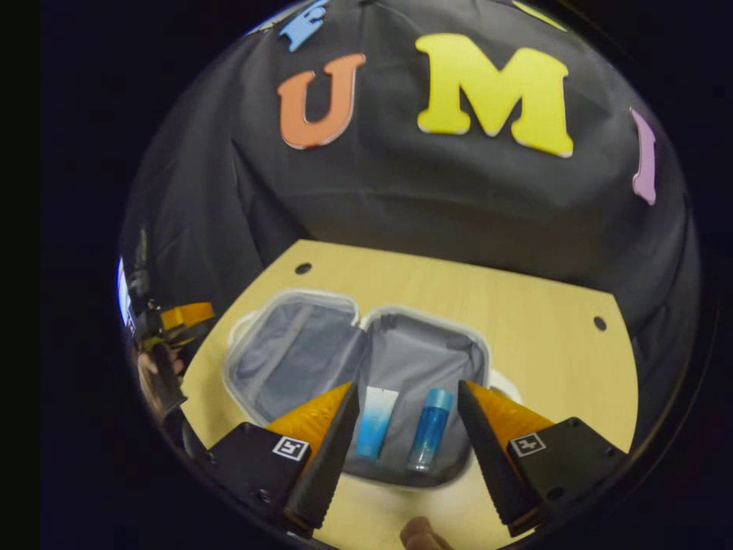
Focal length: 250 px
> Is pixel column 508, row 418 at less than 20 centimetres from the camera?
Yes.
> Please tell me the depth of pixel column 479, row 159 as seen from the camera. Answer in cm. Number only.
49.9
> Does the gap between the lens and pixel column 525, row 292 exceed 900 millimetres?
No.
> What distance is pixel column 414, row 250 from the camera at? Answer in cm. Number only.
72.6
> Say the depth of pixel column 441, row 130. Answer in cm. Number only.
48.1
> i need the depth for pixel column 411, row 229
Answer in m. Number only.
0.685
